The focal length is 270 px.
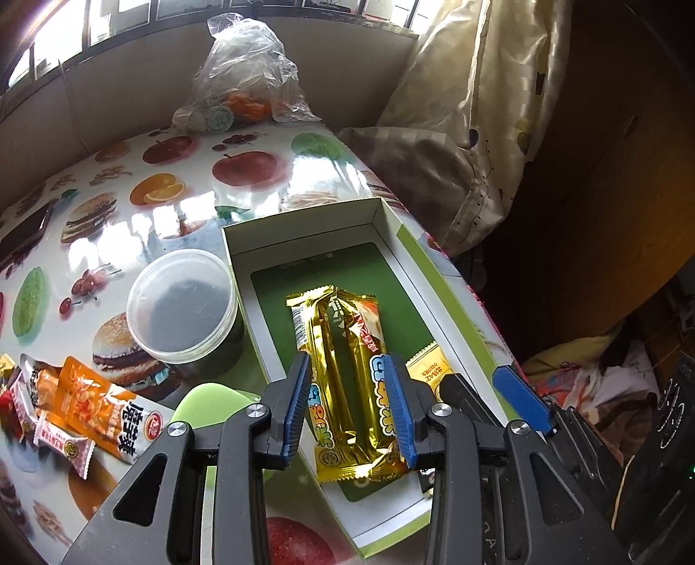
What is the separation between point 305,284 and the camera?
21.3 cm

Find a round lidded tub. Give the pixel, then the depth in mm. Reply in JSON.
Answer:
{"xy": [183, 300], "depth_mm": 127}

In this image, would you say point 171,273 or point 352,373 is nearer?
point 171,273

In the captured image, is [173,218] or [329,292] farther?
[173,218]

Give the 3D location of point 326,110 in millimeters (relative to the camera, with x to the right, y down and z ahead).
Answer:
(-44, -415, 510)

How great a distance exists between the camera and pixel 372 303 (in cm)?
20.2

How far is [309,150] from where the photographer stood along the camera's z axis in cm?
32.9

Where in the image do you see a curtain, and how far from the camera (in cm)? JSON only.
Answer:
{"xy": [478, 109], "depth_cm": 38.6}

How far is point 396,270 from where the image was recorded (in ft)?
0.786

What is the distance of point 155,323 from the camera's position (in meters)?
0.116

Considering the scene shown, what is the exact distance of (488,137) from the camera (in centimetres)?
41.5

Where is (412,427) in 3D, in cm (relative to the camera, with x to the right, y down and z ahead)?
(2.0, 4.1, 7.3)

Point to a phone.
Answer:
(22, 235)

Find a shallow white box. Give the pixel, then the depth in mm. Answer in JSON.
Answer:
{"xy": [304, 222], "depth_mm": 221}

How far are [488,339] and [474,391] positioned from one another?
11.9 cm

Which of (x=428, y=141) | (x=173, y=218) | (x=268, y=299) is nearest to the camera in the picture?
(x=268, y=299)

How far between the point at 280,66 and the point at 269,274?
30.2 centimetres

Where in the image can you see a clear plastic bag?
(243, 78)

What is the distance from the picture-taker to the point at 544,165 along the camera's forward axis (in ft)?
1.656

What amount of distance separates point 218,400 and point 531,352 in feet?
3.219

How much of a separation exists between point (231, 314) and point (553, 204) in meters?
0.851

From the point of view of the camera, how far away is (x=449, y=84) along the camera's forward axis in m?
0.454
